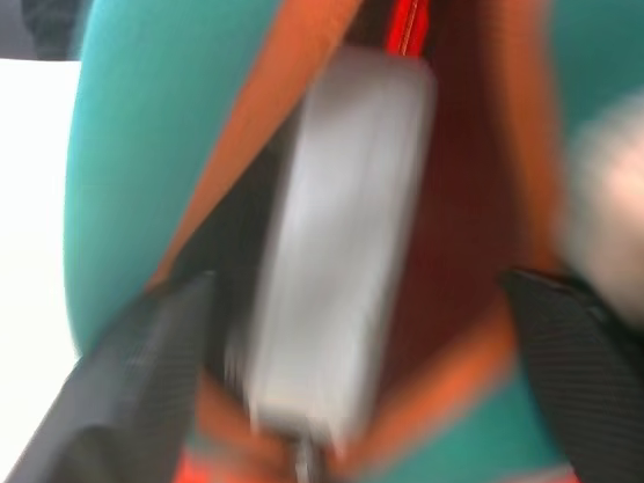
**Depth estimate for the spot at <199, 155>, please. Tell me briefly.**
0.073 meters, roughly.

**Tell me how far into the scene the spot at <7, 366> sits, measured from the camera. Answer in a sentence.**
I'd say 0.233 meters.

**How far back from the lens is the spot at <77, 408>? Tell me briefly.**
Depth: 0.056 meters.

**Any idea how far the spot at <389, 115> is from the spot at <346, 12>? Answer in a sentence.**
They're about 0.031 meters apart.

**Determine whether the spot at <389, 115> is positioned farther from the camera than the spot at <241, 21>.**
Yes

**How far back from the lens is the spot at <145, 183>? Tell me briefly.**
0.073 meters from the camera.

**Estimate how far from the lens the spot at <346, 12> is. Answer in a sentence.**
The spot at <346, 12> sits about 0.064 meters away.

